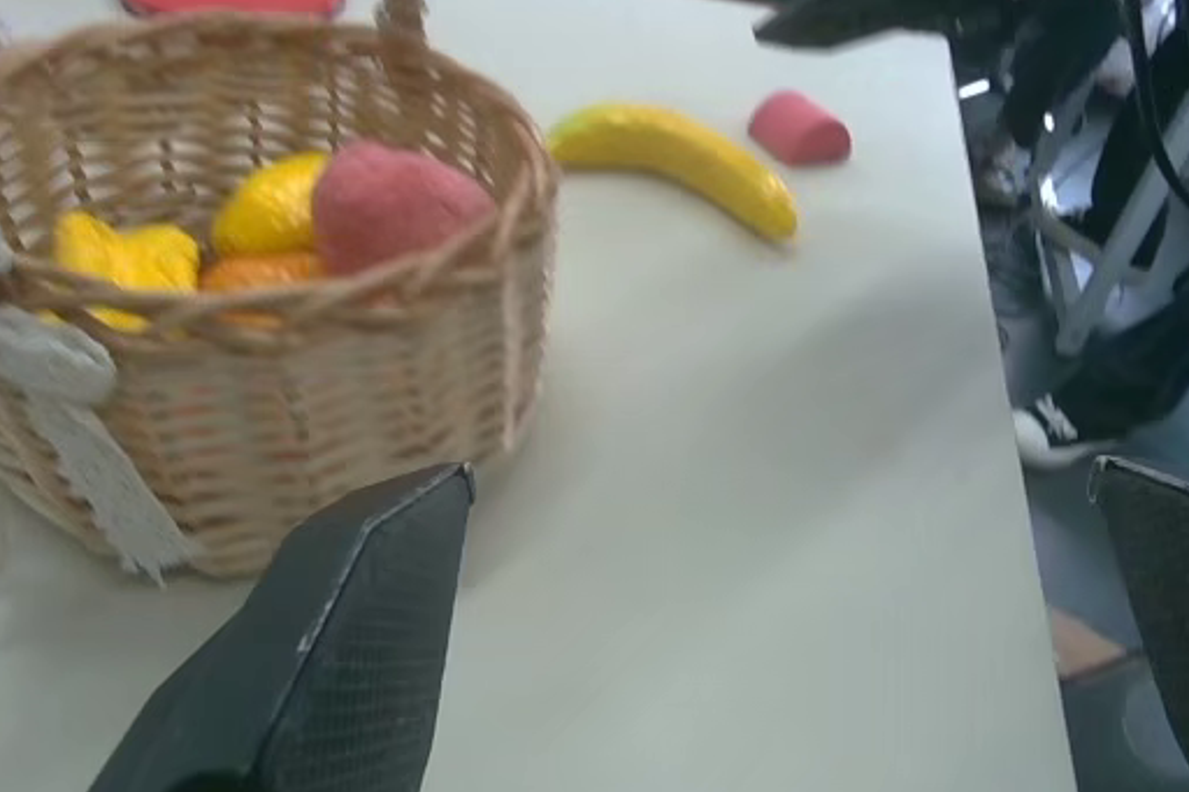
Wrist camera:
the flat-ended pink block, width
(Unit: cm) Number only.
3.9
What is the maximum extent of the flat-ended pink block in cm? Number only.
5.9
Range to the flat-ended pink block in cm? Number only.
53.6
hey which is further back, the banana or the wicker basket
banana
